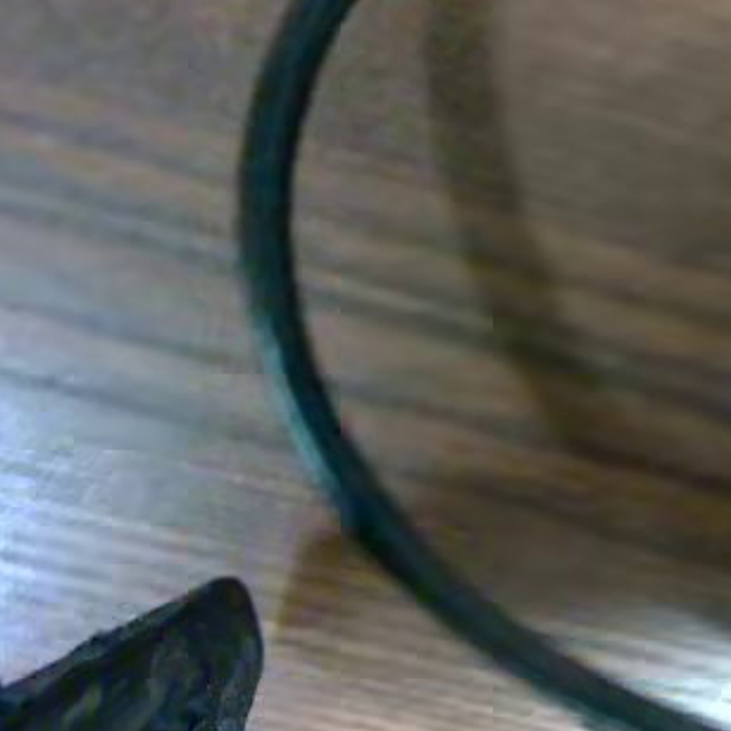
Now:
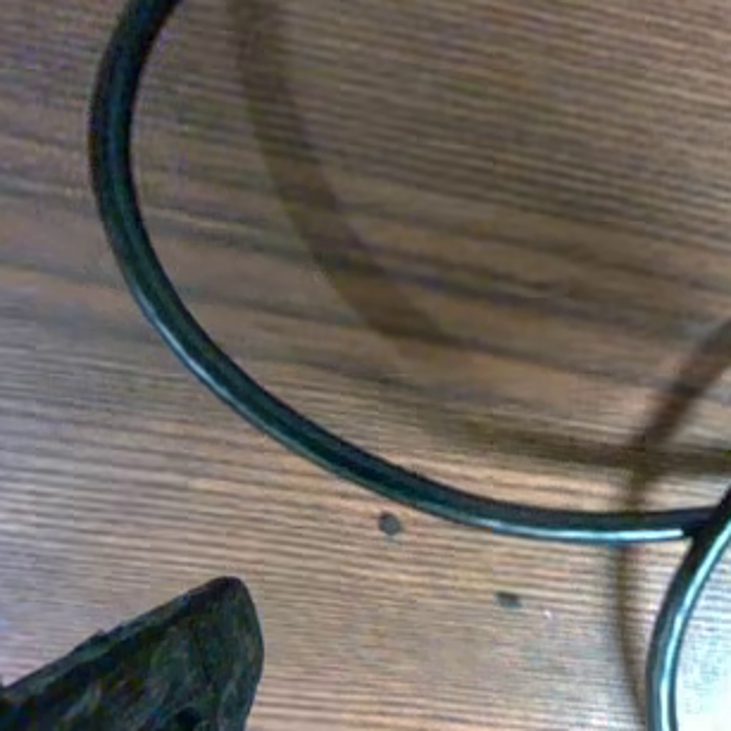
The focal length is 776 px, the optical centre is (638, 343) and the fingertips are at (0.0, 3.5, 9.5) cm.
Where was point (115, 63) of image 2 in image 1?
[276, 90]
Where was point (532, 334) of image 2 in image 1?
out of view
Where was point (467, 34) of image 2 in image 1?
out of view
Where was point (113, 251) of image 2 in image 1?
[251, 327]
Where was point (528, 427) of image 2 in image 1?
out of view
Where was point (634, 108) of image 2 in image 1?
out of view
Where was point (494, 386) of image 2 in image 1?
out of view
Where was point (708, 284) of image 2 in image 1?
out of view
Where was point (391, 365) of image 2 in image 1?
[616, 511]
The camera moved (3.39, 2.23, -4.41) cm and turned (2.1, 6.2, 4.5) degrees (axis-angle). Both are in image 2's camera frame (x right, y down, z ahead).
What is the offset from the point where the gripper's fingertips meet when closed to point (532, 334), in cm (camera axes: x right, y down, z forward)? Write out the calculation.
In image 1: out of view, so can't triangulate
Depth ≈ 14.7 cm
Right of the camera = (x - centre x) * depth / focal length = (532 - 638) * 14.7 / 776 = -2.0 cm
Down from the camera = (y - centre y) * depth / focal length = (334 - 343) * 14.7 / 776 = -0.2 cm
From the fingertips = (right, down, depth) - fingertips = (-2.0, -0.2, 14.7) - (0.0, 3.5, 9.5) = (-2.0, -3.7, 5.2) cm
Would closing now pinch that exact spot? no
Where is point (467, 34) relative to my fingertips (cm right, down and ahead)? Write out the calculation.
In image 1: out of view, so can't triangulate
Depth ≈ 14.5 cm
Right of the camera = (x - centre x) * depth / focal length = (467 - 638) * 14.5 / 776 = -3.2 cm
Down from the camera = (y - centre y) * depth / focal length = (34 - 343) * 14.5 / 776 = -5.8 cm
From the fingertips = (right, down, depth) - fingertips = (-3.2, -5.8, 14.5) - (0.0, 3.5, 9.5) = (-3.2, -9.3, 5.0) cm
Would closing now pinch that exact spot? no
